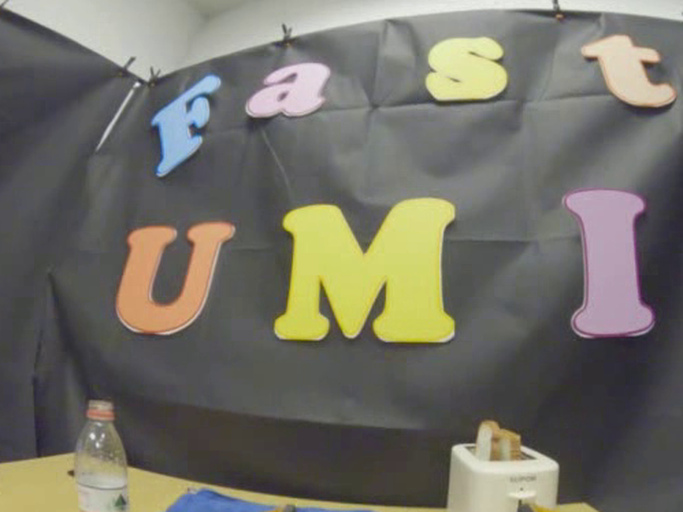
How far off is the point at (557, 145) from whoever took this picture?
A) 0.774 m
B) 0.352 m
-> A) 0.774 m
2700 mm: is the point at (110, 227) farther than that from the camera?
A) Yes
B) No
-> B) No
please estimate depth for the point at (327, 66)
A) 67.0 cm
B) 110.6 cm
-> B) 110.6 cm
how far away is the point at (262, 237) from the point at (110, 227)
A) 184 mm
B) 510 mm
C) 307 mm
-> B) 510 mm
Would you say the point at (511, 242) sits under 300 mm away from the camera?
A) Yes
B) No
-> B) No
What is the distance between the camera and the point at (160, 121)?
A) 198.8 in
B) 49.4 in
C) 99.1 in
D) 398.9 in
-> B) 49.4 in
